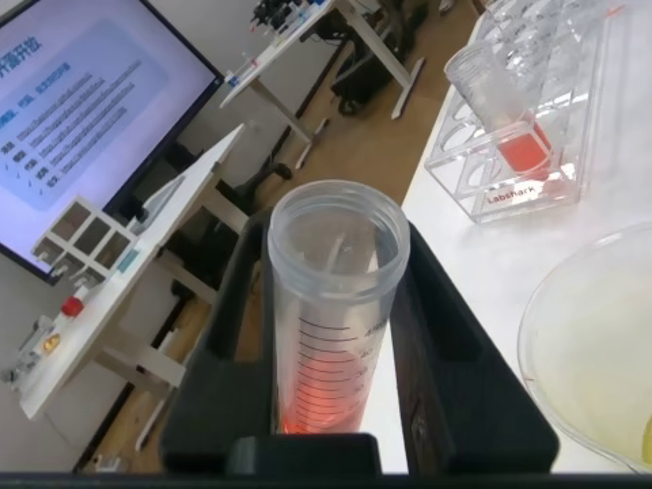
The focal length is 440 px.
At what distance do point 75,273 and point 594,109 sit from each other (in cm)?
185.3

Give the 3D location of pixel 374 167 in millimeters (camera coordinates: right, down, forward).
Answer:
(249, -403, 2332)

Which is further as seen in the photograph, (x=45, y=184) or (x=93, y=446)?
(x=93, y=446)

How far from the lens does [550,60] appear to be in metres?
0.43

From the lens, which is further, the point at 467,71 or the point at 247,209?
the point at 247,209

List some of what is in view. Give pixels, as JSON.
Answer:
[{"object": "tube", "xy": [330, 319]}]

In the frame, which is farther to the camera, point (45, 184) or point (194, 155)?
point (194, 155)

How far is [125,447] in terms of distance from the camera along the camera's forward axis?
231.9 cm

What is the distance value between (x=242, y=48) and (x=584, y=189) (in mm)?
3914

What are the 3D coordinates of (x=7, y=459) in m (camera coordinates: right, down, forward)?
(-1.842, 1.248, 2.380)

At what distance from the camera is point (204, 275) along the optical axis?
290.0 cm

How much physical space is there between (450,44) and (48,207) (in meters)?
2.53

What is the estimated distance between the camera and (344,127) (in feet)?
10.05

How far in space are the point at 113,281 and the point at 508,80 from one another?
1.50 metres

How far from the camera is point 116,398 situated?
2859 millimetres

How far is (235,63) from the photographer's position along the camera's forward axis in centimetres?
367.7

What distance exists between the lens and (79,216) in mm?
1627

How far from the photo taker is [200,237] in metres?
3.07
